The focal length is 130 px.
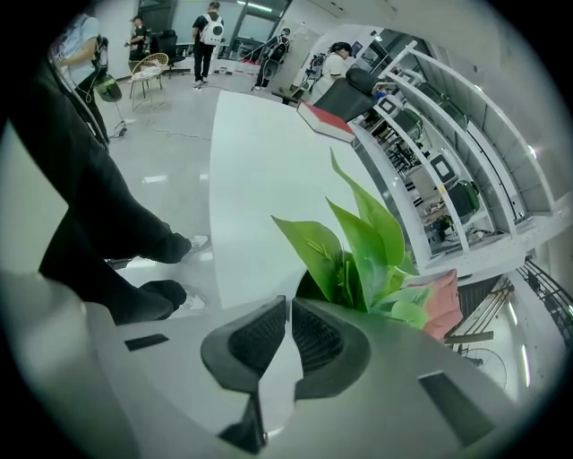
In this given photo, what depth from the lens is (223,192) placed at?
0.217 m

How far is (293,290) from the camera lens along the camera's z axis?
0.677 ft

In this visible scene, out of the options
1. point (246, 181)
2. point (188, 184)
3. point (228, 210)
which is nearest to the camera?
point (228, 210)

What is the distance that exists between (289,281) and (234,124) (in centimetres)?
40.9

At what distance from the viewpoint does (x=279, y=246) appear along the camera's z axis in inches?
8.91

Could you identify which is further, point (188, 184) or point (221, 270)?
point (188, 184)

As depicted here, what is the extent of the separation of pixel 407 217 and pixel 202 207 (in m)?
1.910

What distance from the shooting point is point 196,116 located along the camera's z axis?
4.282 feet

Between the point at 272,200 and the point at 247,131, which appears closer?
the point at 272,200

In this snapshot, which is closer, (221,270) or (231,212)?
(221,270)

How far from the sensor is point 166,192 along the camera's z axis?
902mm

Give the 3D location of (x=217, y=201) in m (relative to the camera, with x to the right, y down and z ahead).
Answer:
(-0.117, -0.047, 0.206)

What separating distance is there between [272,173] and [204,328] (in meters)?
1.030

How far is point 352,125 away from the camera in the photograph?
1.440 meters

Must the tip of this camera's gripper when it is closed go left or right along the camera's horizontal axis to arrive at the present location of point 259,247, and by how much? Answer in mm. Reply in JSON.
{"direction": "left", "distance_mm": 38}

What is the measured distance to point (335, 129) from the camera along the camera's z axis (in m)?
0.485

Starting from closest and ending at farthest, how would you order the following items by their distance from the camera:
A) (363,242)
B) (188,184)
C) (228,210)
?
(363,242) → (228,210) → (188,184)

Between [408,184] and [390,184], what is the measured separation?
2.017 m

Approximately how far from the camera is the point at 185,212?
0.937 m

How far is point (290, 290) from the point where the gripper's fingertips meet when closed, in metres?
0.107

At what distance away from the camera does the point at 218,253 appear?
7.04 inches

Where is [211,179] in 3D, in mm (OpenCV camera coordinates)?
(-135, -89, 214)

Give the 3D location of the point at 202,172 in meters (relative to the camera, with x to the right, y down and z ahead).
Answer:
(-0.813, -0.549, 1.114)

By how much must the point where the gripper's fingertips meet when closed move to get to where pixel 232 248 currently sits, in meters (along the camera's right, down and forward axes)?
(-0.075, -0.025, 0.084)

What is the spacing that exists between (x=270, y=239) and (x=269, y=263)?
0.039 meters

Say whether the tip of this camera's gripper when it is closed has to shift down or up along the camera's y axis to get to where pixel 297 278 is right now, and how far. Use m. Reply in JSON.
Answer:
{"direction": "down", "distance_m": 0.027}
